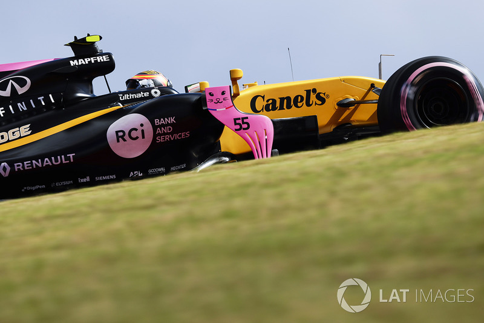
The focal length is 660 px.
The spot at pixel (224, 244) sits 239.8 cm from the camera.
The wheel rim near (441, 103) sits 420.1 cm from the camera.
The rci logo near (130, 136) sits 416.2 cm from the camera.
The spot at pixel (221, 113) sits 421.2 cm from the camera.
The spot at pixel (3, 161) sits 408.4 cm from the camera.
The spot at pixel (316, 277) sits 223.7 cm from the camera.
